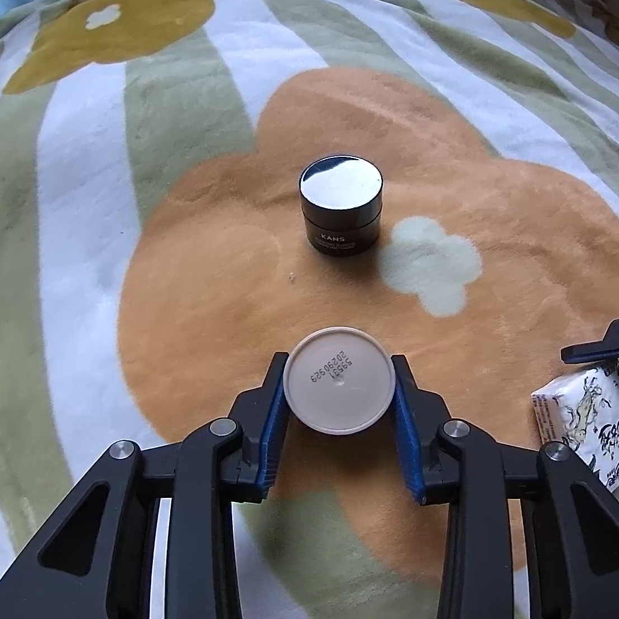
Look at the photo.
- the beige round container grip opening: 3.4 cm.
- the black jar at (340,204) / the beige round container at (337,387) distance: 6.9 cm.
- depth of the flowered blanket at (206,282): 13.8 cm.
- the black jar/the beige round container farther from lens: The black jar.
